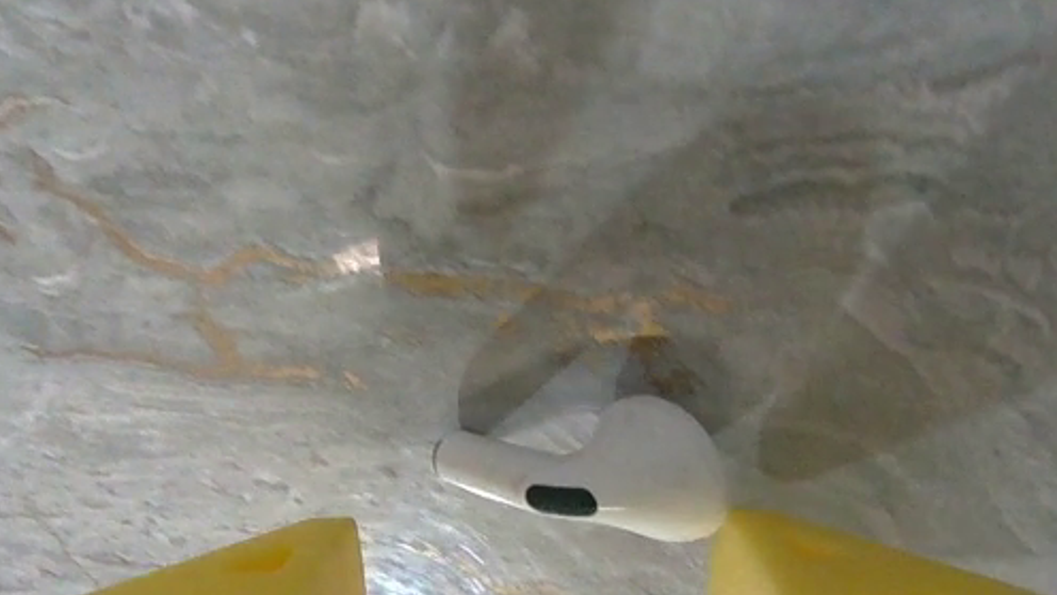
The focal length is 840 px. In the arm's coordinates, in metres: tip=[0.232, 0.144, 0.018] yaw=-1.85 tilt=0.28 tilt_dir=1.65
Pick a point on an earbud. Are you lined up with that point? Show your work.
Earbud: at (644, 476)
Where the gripper would land: (543, 529)
Error right in the image ≈ 0.012 m
Error up in the image ≈ 0.014 m
Image right, in the arm's axes = (cos(yaw), sin(yaw)) = (cos(-1.85), sin(-1.85)) = (-0.276, -0.961)
Image up, in the arm's axes = (-sin(yaw), cos(yaw)) = (0.961, -0.276)
Move = error right * image right + error up * image up = 0.012 * (-0.276, -0.961) + 0.014 * (0.961, -0.276) = (0.010, -0.015) m
Goal = tip + move = (0.232, 0.144) + (0.010, -0.015) = (0.242, 0.129) m
Distance to move = sqrt(0.010^2 + (-0.015)^2) = 0.018 m
Lined up (within 0.02 m)? 0.018 < 0.02, so yes
